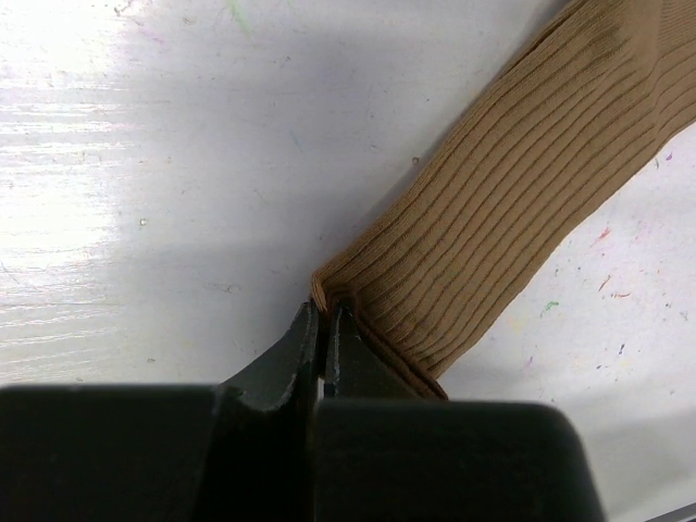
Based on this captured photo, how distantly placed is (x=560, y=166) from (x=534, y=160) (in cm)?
1.3

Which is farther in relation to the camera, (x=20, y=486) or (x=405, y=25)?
(x=405, y=25)

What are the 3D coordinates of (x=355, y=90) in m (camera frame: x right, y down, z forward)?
(0.003, -0.052, 0.128)

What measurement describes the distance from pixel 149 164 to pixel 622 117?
172 mm

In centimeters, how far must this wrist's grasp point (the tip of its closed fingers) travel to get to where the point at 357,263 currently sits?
2.0

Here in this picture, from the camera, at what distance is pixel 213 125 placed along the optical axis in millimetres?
119

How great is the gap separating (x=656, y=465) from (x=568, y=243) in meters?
0.233

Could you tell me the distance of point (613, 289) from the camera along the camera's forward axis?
206 mm

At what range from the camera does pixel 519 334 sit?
0.197 meters

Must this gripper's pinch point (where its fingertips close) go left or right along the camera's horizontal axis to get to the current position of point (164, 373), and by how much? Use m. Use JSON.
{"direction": "left", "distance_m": 0.057}

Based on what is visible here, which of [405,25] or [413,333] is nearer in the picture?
[405,25]

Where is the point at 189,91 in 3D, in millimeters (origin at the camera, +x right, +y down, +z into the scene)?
(-42, -46, 114)

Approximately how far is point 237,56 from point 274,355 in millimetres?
80

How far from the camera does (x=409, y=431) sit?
32mm

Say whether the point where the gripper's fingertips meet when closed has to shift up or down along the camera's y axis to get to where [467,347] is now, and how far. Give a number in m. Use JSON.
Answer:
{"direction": "down", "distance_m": 0.019}

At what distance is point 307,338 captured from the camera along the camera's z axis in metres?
0.108

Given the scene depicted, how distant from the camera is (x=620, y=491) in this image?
0.300 meters

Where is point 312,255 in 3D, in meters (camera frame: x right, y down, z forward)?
(-0.012, -0.003, 0.146)

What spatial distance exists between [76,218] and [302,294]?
7.2 cm

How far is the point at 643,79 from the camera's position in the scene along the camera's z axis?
16.1 centimetres

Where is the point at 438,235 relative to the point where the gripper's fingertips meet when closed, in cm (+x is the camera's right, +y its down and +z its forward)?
(4.0, -2.8, 0.8)

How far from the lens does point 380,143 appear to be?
138mm

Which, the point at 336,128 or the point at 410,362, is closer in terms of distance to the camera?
the point at 336,128

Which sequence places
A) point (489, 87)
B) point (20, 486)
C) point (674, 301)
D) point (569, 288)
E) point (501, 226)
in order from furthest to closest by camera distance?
1. point (674, 301)
2. point (569, 288)
3. point (501, 226)
4. point (489, 87)
5. point (20, 486)

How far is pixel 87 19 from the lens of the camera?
101mm

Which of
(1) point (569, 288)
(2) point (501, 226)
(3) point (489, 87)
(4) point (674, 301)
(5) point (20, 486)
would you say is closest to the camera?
(5) point (20, 486)

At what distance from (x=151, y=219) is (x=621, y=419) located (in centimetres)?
28.5
